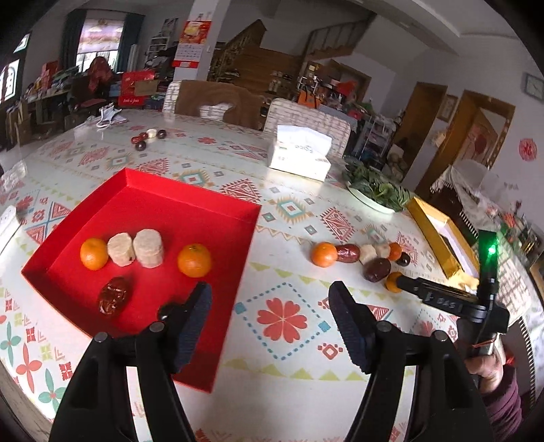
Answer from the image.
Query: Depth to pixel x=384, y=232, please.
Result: 404 millimeters.
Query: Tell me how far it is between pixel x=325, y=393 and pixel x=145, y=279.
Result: 214 millimeters.
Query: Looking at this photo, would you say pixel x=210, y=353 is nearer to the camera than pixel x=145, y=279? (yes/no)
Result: Yes.
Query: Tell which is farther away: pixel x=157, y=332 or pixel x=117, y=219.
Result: Pixel x=117, y=219.
